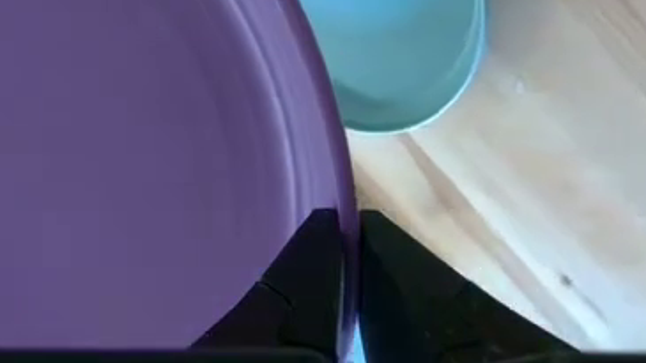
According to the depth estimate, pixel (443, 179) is 15.4 inches from the camera.
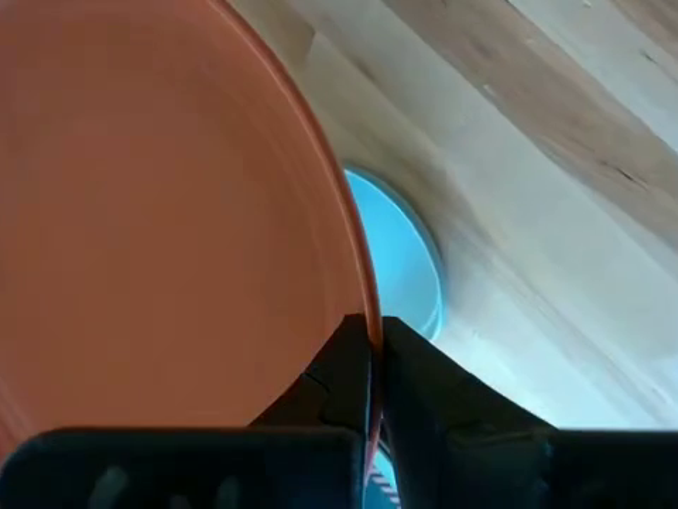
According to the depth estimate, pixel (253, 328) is 5.2 inches from the camera.
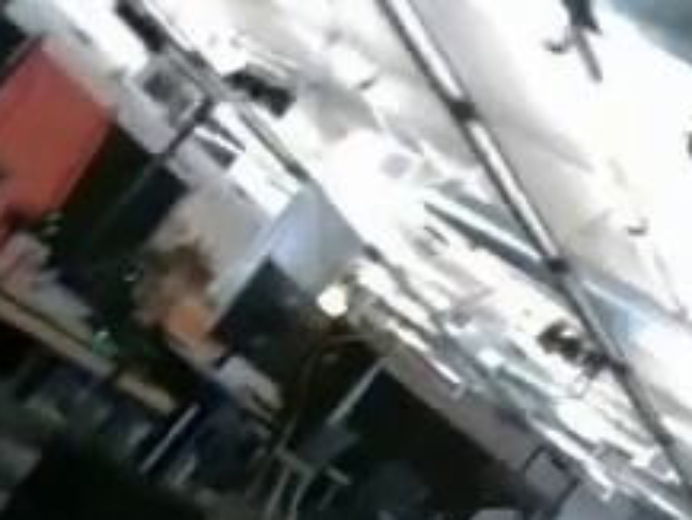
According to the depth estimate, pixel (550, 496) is 175.0 inches from the camera.
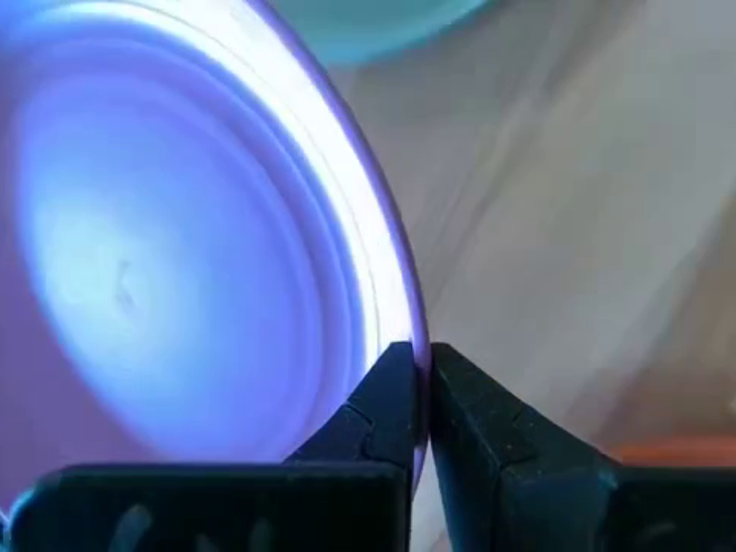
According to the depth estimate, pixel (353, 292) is 4.8 inches from the camera.
